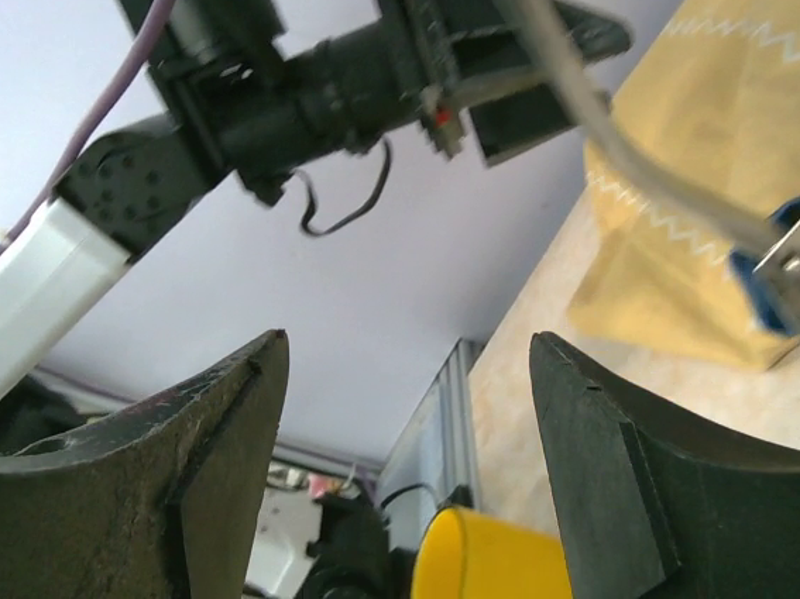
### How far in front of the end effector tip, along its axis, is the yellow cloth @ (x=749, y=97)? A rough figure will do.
18 centimeters

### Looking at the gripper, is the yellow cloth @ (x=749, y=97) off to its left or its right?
right

